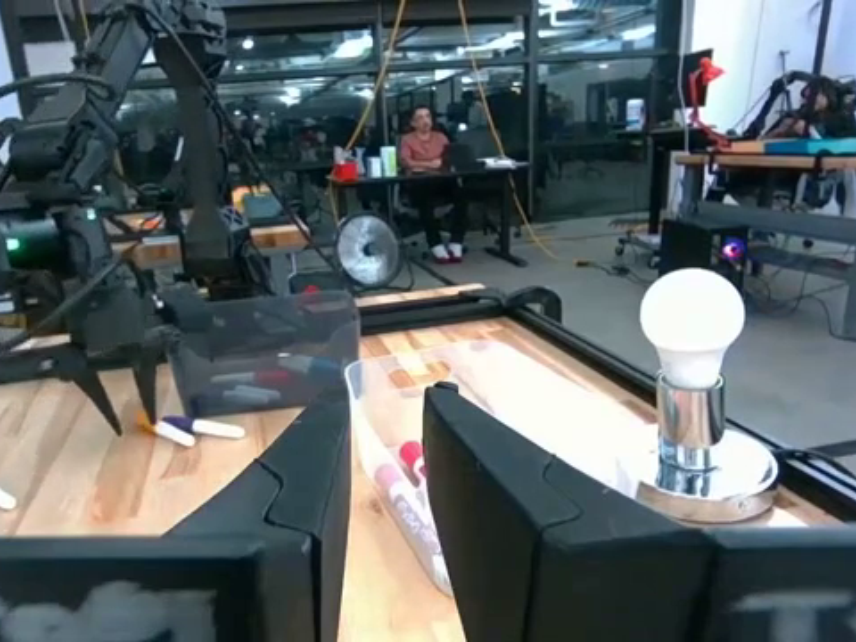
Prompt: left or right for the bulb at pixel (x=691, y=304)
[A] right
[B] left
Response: A

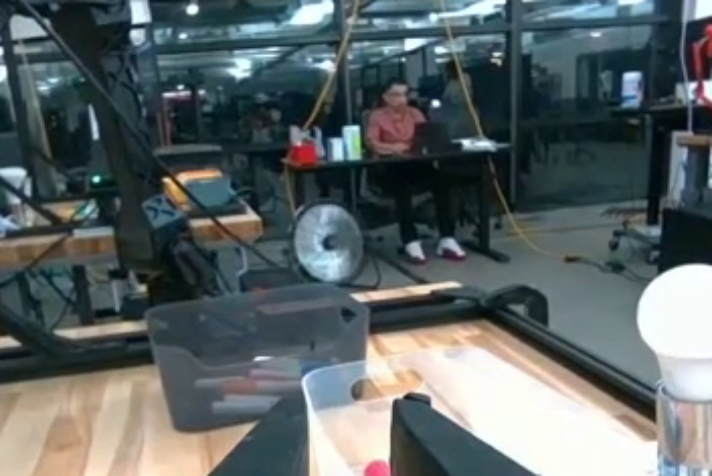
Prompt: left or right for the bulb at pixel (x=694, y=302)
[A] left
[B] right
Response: B

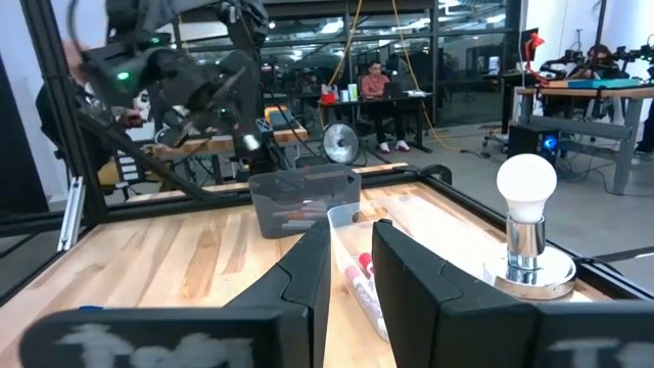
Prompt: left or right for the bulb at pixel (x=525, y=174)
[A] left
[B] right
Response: B

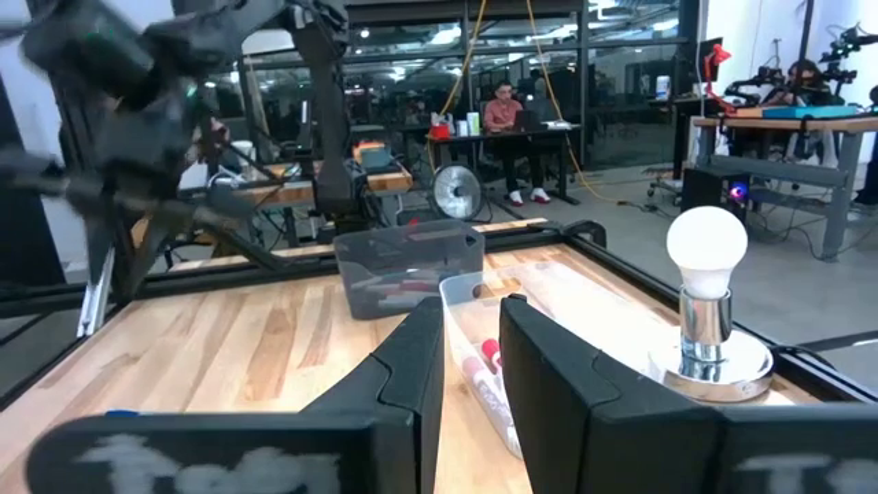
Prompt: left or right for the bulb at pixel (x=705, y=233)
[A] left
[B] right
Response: B

